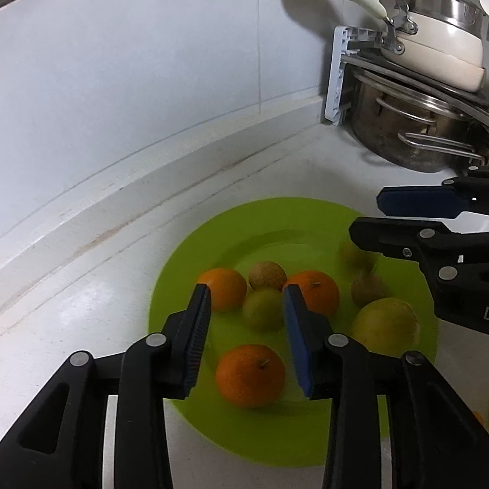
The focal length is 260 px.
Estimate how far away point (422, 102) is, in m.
0.234
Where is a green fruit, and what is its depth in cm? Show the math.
Pixel: (262, 307)
Edges: (261, 288), (263, 331)
Apparent size = √((263 - 261)² + (331 - 288)²) = 43 px
True size ≈ 2.9 cm
Distance = focal length × true size / apparent size = 260 × 2.9 / 43 = 17.5 cm
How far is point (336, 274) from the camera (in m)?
0.207
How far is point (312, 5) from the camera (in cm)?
25.5
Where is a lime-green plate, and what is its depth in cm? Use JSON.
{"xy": [296, 232], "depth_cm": 23.2}
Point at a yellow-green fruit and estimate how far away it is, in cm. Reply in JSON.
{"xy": [386, 326], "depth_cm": 12.9}
